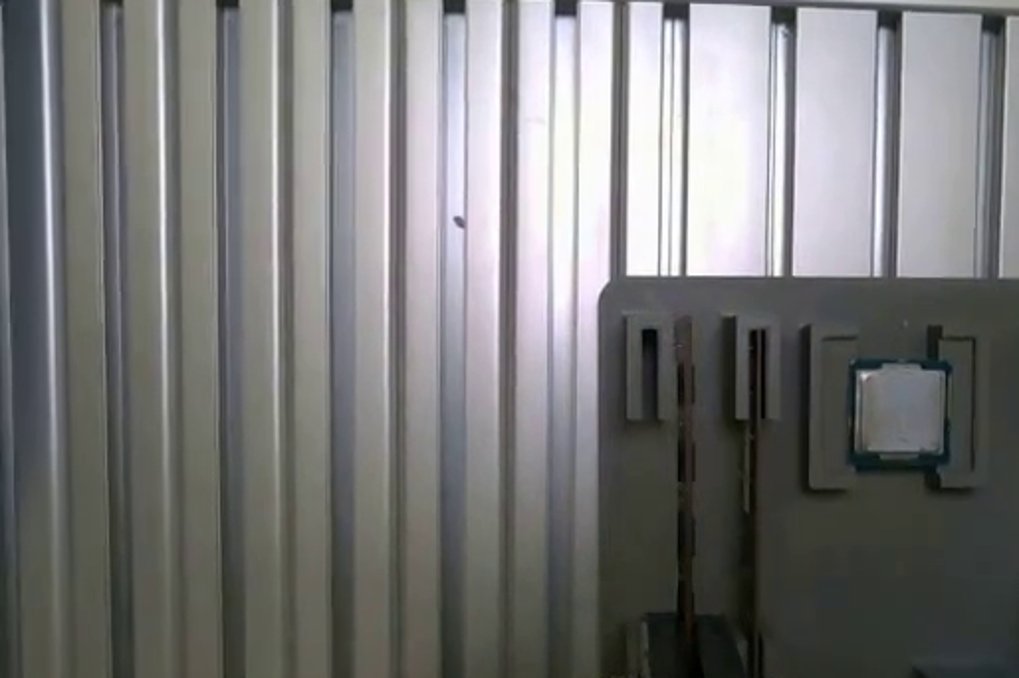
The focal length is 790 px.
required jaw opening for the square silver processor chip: 33 millimetres.
